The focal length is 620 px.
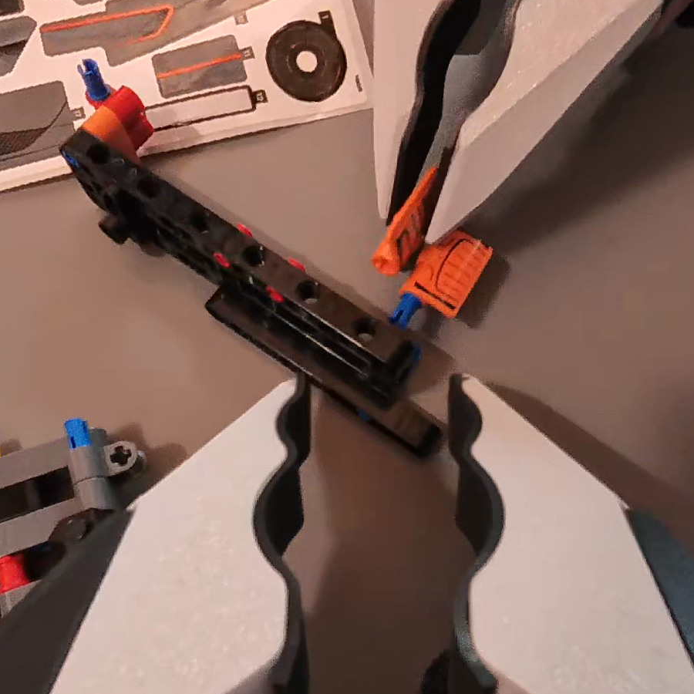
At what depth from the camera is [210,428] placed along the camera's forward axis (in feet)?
0.531

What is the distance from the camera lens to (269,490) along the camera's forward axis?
0.315 ft

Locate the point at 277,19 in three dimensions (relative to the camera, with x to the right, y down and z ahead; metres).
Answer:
(-0.020, -0.097, 0.212)

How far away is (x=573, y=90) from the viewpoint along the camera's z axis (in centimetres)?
13.8

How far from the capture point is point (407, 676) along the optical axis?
135mm

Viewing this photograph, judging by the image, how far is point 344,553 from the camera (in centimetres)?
14.8

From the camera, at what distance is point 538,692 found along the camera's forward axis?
60 millimetres

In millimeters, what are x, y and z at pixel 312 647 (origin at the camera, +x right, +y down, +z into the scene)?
(-8, 73, 139)

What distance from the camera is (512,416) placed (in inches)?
4.44

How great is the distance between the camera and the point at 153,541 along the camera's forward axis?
0.085m

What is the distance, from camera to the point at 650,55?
0.695 feet
